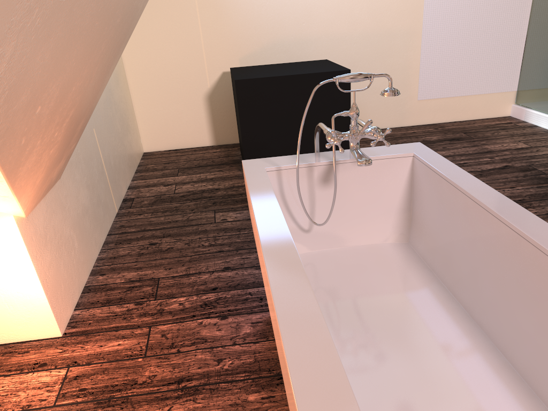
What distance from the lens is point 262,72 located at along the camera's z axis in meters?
3.77

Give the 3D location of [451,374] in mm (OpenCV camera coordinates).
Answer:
(501, 424, 1336)

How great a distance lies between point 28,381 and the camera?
1.87 m

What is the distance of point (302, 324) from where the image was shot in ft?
3.23

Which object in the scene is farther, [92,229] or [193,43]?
[193,43]

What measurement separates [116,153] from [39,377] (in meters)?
2.07

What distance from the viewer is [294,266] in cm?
120

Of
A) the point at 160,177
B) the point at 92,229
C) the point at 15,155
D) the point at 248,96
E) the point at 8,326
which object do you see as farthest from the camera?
the point at 160,177

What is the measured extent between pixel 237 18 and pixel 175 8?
0.56 m

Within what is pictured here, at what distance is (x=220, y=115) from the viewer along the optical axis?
4703 millimetres

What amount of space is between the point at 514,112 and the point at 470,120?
466mm

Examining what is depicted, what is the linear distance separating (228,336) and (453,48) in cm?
398

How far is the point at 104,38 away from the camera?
4.86 feet

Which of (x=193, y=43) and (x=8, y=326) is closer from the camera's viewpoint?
(x=8, y=326)

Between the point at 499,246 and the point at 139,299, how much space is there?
1643mm

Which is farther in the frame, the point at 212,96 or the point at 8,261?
the point at 212,96

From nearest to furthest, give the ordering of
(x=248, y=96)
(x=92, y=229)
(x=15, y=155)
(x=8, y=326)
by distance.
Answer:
(x=15, y=155)
(x=8, y=326)
(x=92, y=229)
(x=248, y=96)

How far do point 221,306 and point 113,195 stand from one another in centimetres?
152

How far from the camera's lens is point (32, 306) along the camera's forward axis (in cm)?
201

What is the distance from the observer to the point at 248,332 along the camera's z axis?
2045mm

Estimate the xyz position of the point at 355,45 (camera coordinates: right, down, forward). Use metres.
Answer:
(0.79, -1.72, 4.57)

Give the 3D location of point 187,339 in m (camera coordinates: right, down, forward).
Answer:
(-0.37, 0.49, 2.03)

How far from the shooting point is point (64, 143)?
1845mm
